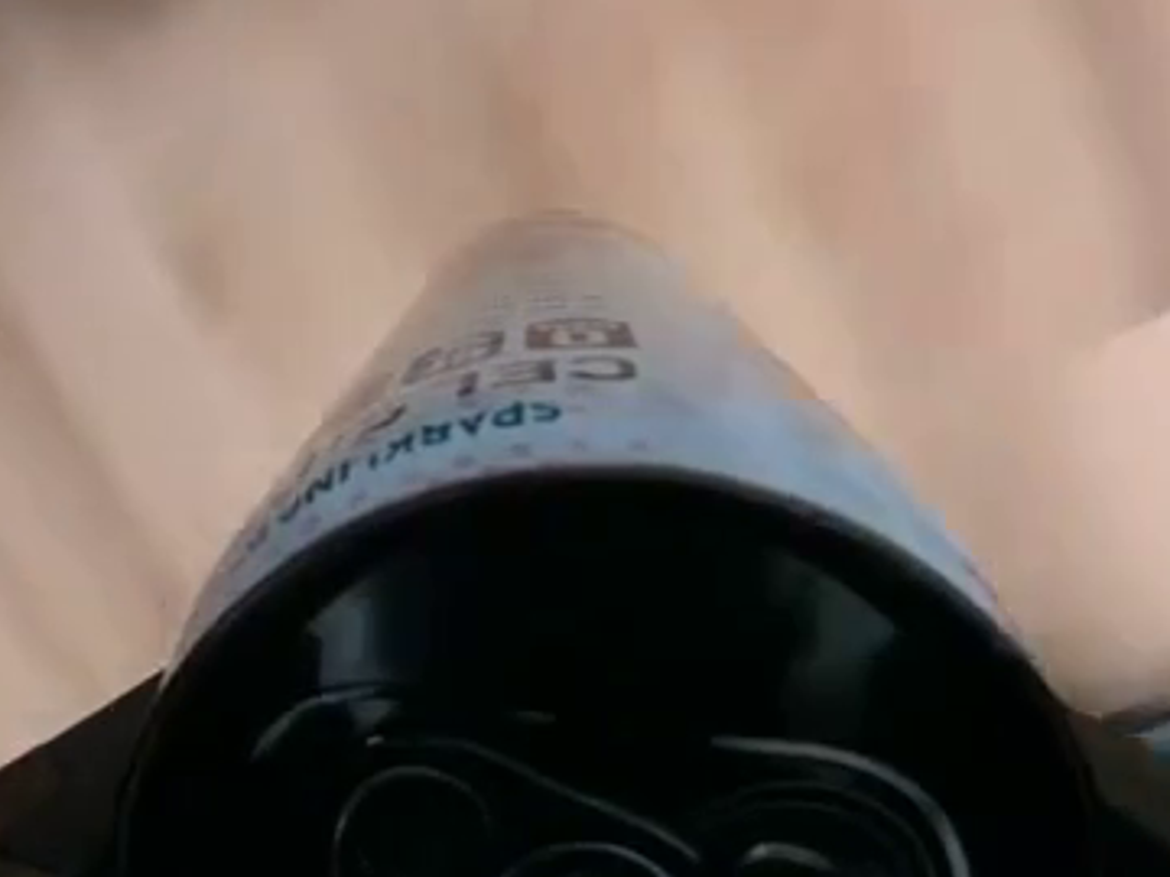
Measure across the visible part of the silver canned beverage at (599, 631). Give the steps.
True span ≈ 5.3 cm
Edge pixels: (186, 631), (1002, 631)
Apparent span = 1002 - 186 = 816 px
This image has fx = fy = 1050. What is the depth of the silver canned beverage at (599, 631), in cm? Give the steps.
Distance from the camera = focal length * true span / apparent span = 1050 * 5.3 / 816 = 6.8 cm
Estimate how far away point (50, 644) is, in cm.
29.4
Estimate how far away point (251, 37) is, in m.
0.244
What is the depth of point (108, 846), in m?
0.064
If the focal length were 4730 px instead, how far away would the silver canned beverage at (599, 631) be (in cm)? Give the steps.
Distance from the camera = focal length * true span / apparent span = 4730 * 5.3 / 816 = 30.7 cm
